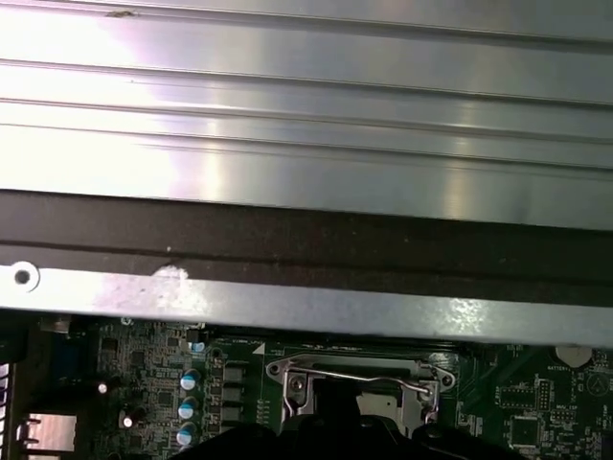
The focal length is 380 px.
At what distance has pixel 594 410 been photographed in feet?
0.68

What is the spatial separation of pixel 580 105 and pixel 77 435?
0.34m

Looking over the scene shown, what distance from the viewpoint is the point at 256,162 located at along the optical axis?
235 mm

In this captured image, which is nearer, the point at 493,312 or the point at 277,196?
the point at 493,312

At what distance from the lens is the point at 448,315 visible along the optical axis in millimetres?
59

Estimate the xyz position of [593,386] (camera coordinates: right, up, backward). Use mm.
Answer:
(159, -84, -207)

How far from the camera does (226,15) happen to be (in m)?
0.23

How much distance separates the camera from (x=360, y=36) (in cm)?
23.2

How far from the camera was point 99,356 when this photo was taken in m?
0.20

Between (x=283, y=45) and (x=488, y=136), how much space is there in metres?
0.14

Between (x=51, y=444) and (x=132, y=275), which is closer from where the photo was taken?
(x=132, y=275)

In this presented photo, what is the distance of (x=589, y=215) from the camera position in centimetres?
23.2

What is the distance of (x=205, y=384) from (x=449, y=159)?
0.642 feet

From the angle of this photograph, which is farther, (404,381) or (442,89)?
(442,89)

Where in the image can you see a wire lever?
(356, 378)

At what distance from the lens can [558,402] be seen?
20.7cm

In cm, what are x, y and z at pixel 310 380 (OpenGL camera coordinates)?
(0.2, -7.8, -20.1)

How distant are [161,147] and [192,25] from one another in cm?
7.7
